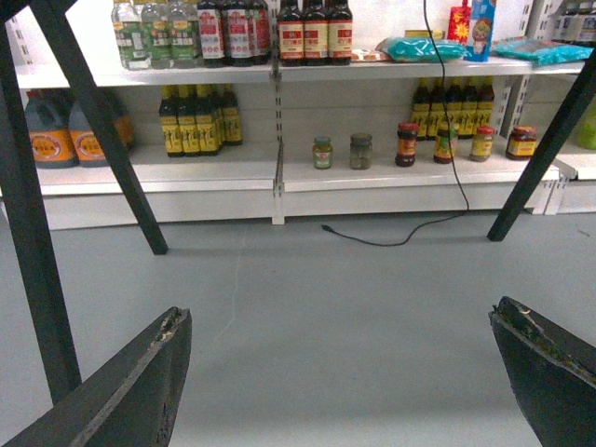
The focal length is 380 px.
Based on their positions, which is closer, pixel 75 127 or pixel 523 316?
pixel 523 316

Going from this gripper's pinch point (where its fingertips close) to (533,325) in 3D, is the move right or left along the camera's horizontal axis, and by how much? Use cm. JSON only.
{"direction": "right", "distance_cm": 4.5}

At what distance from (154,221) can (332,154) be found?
0.65m

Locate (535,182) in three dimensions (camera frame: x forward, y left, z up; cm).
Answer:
(98.6, -61.1, 12.8)

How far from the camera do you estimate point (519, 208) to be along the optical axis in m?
1.06

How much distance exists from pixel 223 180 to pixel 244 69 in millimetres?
332

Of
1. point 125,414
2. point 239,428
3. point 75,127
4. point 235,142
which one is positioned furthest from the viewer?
point 235,142

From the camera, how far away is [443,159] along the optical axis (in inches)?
48.96

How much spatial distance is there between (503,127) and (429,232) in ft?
2.17

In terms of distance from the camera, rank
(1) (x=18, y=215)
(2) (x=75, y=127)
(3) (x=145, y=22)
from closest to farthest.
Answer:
(1) (x=18, y=215), (3) (x=145, y=22), (2) (x=75, y=127)

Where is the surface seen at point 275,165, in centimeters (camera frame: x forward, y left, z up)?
(126.9, 9.9, 22.0)

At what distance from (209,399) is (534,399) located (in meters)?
0.72

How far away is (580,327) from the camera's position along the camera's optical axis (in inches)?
33.26

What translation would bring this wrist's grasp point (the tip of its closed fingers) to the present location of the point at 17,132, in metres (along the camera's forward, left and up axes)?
(0.398, 0.391, 0.153)

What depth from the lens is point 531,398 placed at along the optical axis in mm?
87

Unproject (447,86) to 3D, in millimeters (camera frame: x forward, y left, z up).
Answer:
(1393, -534, 539)

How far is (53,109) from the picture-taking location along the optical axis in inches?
46.41

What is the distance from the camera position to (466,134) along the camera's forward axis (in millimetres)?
1469

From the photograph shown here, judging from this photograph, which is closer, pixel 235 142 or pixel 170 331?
pixel 170 331

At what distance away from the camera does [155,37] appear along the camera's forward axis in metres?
1.06

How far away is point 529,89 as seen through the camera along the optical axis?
4.693 ft

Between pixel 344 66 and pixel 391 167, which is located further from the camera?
pixel 391 167

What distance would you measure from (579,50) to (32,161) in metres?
1.34

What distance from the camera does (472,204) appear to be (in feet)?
4.11

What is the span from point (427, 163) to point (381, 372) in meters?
0.77

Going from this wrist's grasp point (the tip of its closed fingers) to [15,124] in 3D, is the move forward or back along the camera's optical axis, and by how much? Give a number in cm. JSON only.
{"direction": "forward", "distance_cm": 39.4}

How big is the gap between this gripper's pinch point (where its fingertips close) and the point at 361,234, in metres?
1.12
